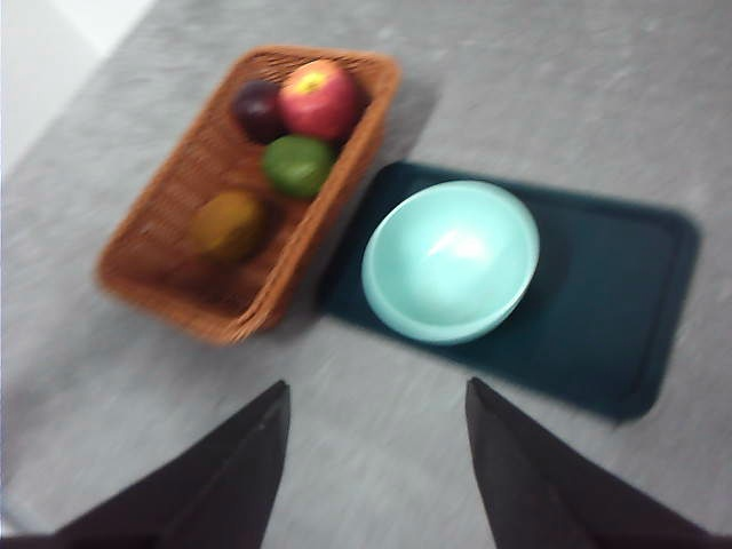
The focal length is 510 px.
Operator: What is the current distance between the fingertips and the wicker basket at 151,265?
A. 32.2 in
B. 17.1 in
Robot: B
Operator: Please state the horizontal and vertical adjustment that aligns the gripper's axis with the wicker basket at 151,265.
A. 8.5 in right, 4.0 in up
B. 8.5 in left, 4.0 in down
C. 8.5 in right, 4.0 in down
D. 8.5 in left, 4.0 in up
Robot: B
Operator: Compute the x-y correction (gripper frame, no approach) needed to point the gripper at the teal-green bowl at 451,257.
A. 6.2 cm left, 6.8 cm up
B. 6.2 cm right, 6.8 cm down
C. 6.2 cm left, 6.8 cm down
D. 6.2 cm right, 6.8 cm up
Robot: B
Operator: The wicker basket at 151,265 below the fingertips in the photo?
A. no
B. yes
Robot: A
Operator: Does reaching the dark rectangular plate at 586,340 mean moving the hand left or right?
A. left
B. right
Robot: B
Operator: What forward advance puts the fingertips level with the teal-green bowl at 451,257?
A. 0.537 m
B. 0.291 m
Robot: B
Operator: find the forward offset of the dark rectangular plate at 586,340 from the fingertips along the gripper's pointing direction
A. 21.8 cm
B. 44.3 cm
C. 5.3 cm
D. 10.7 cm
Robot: A
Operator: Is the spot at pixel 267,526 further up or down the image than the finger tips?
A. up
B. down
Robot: B
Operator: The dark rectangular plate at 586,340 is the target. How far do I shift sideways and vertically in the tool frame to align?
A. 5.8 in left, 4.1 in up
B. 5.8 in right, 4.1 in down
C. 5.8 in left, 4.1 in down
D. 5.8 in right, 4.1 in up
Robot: B
